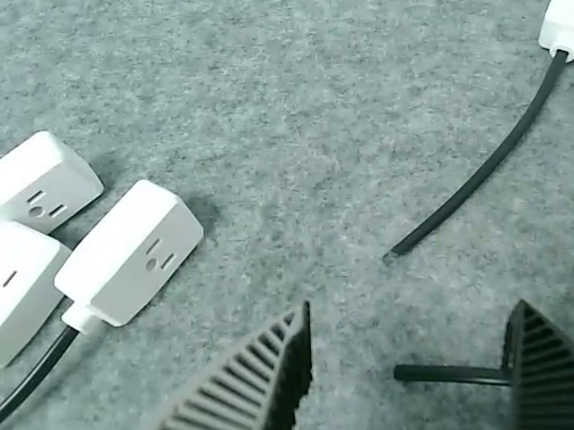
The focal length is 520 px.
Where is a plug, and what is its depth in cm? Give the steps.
Pixel: (132, 251)
Edge pixels: (68, 323), (180, 199)
Size in pixels = sqrt((180 - 68)^2 + (323 - 199)^2) = 167 px
Actual size ≈ 5.6 cm
Depth = focal length * actual size / size in pixels = 520 * 5.6 / 167 = 17.4 cm
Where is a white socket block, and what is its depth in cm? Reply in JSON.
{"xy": [31, 257], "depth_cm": 18.5}
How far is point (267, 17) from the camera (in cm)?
24.1
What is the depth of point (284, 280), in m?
0.193
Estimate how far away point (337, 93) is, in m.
0.222
